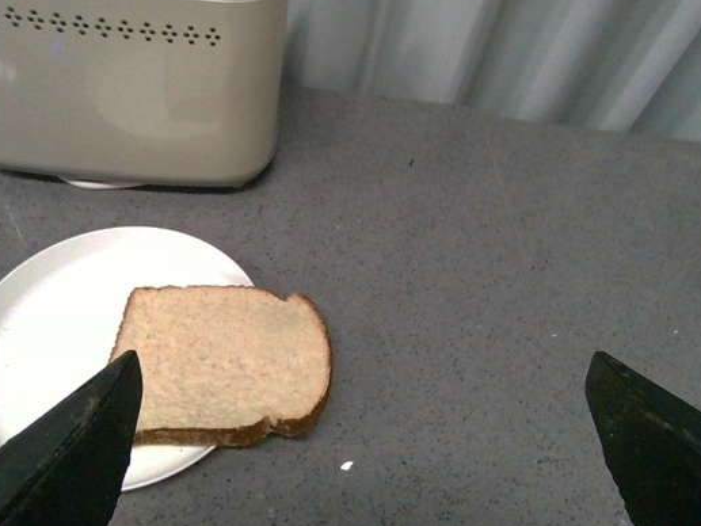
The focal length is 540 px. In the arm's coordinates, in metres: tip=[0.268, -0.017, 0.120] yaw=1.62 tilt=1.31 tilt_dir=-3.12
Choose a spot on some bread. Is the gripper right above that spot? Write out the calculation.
Bread: at (235, 357)
Spot straight below the gripper: below the image
Error right in the image ≈ -0.034 m
Error up in the image ≈ 0.130 m
Image right, in the arm's axes = (cos(yaw), sin(yaw)) = (cos(1.62), sin(1.62)) = (-0.049, 0.999)
Image up, in the arm's axes = (-sin(yaw), cos(yaw)) = (-0.999, -0.049)
Move = error right · image right + error up · image up = -0.034 · (-0.049, 0.999) + 0.130 · (-0.999, -0.049) = (-0.128, -0.040) m
Target = tip + move = (0.268, -0.017) + (-0.128, -0.040) = (0.140, -0.057) m
Distance to move = √((-0.128)² + (-0.040)²) = 0.134 m
Lined up (within 0.02 m)? 0.134 ≥ 0.02, so no
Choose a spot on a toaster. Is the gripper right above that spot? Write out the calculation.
Toaster: at (102, 48)
Spot straight below the gripper: below the image
Error right in the image ≈ -0.135 m
Error up in the image ≈ 0.276 m
Image right, in the arm's axes = (cos(yaw), sin(yaw)) = (cos(1.62), sin(1.62)) = (-0.049, 0.999)
Image up, in the arm's axes = (-sin(yaw), cos(yaw)) = (-0.999, -0.049)
Move = error right · image right + error up · image up = -0.135 · (-0.049, 0.999) + 0.276 · (-0.999, -0.049) = (-0.269, -0.148) m
Target = tip + move = (0.268, -0.017) + (-0.269, -0.148) = (-0.001, -0.165) m
Distance to move = √((-0.269)² + (-0.148)²) = 0.307 m
Lined up (within 0.02 m)? 0.307 ≥ 0.02, so no
